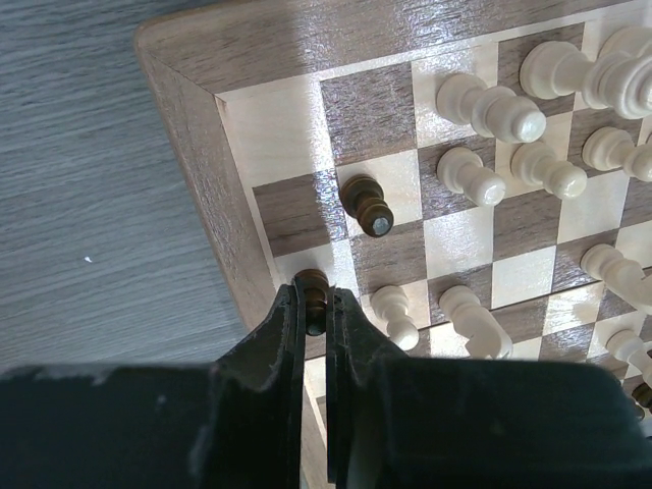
[request] Pixel [511, 82] — depth?
a: 3 inches b: 5 inches
[reply] b
[request] Pixel [532, 325] — depth?
a: 31 inches b: 8 inches c: 16 inches d: 62 inches
[reply] b
[request] Which has the larger depth value, pixel [593, 308] or pixel [165, 92]?
a: pixel [165, 92] b: pixel [593, 308]
[reply] b
[request] Estimate how far from the lens pixel [422, 37] is.
a: 7 inches b: 10 inches c: 5 inches
[reply] c
[request] Please tell me the depth of pixel [632, 258] as seen from the camera.
a: 14 inches b: 7 inches c: 4 inches d: 25 inches
[reply] b
[request] If I drew a straight line from pixel [511, 82] to pixel [532, 325], how long would it be?
a: 2 inches b: 1 inch c: 5 inches
[reply] c
